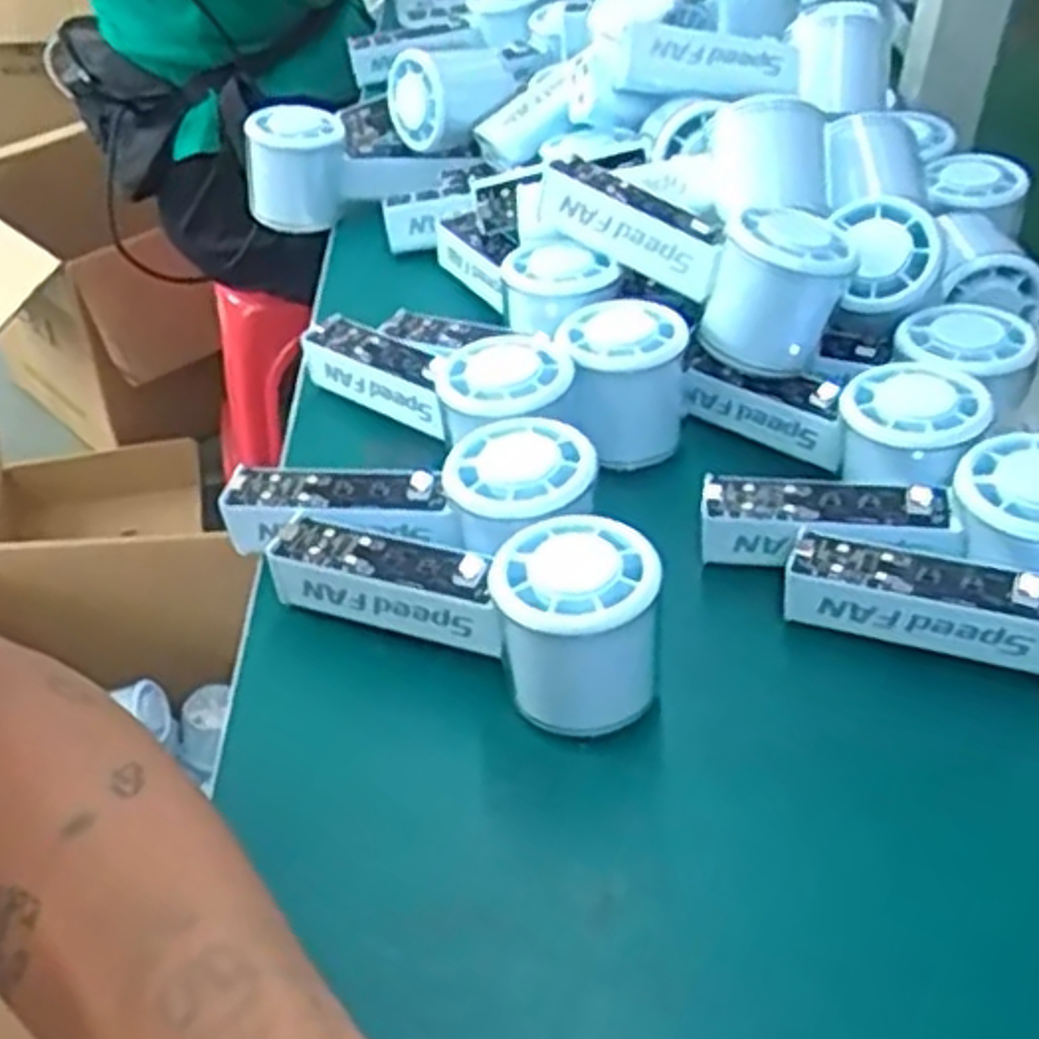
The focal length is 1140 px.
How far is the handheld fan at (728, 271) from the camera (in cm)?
52.2
